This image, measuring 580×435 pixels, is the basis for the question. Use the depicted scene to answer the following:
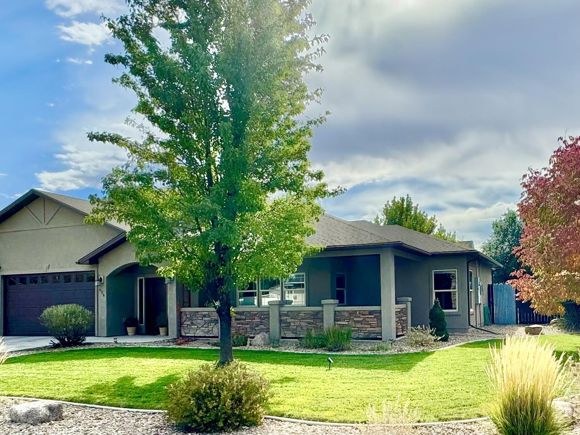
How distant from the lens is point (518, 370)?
5.71 metres

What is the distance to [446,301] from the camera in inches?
782

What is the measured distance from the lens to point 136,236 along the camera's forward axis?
405 inches

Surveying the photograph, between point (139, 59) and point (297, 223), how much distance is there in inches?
158

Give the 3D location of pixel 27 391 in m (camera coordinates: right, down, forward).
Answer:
(-4.24, 2.81, 9.56)

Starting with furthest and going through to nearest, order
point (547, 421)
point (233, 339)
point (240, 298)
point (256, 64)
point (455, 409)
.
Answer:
point (240, 298)
point (233, 339)
point (256, 64)
point (455, 409)
point (547, 421)

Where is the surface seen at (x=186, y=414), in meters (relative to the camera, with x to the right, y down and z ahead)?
(-1.21, 2.32, 6.91)

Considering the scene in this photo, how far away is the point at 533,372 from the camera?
18.6ft

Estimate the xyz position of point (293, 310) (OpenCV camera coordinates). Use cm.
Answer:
(10, 271, 1694)

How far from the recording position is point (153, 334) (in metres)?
19.8

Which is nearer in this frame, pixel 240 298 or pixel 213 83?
pixel 213 83

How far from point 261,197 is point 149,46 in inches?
130

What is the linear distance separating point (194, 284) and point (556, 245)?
7307 mm

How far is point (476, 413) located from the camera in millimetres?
7265

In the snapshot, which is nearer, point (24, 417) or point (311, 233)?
point (24, 417)

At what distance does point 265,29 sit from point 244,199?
295 cm

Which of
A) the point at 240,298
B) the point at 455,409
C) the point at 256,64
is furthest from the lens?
the point at 240,298

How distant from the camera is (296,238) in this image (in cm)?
1097

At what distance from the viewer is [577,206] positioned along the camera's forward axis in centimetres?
1187

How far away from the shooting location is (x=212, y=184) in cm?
1056

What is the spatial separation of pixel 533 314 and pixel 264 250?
16.1 meters

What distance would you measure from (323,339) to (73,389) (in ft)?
22.2

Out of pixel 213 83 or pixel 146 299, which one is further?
pixel 146 299
